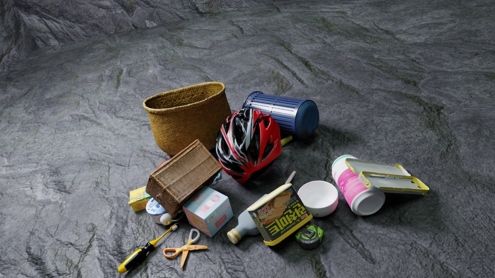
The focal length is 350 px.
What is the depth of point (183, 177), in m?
0.96
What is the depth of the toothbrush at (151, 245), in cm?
95.6
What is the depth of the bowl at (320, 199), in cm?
94.1
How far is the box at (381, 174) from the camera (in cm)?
91.3
